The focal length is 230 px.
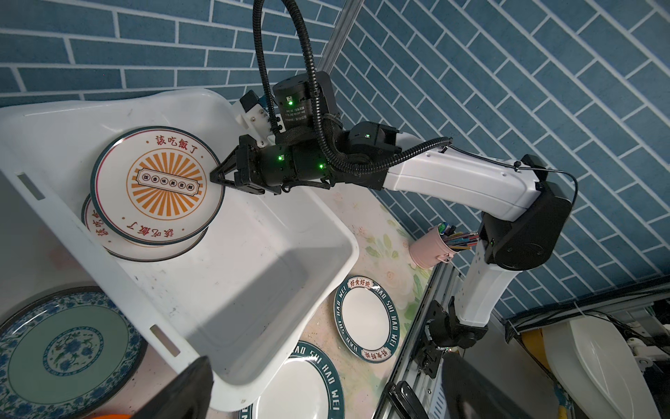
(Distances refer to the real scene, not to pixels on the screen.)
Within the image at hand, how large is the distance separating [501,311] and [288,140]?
0.907m

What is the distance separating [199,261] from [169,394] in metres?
0.397

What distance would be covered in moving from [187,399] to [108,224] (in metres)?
0.366

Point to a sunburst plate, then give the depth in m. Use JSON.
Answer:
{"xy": [155, 185], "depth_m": 0.365}

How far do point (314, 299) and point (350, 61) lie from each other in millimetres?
729

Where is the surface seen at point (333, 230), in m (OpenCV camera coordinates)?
(0.013, 0.004, 0.449)

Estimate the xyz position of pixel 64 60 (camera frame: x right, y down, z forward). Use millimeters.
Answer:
(-383, -234, 346)

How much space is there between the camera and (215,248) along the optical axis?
45.1 centimetres

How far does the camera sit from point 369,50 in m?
0.713

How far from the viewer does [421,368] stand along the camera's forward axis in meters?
0.542

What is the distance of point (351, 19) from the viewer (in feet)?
2.288

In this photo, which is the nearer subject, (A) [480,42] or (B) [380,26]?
(A) [480,42]

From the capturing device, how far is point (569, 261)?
0.643 meters

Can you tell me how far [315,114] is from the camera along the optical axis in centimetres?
27.2

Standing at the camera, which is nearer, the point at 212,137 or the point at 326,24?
the point at 212,137

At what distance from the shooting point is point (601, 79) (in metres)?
0.487

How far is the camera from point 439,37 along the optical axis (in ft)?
1.992
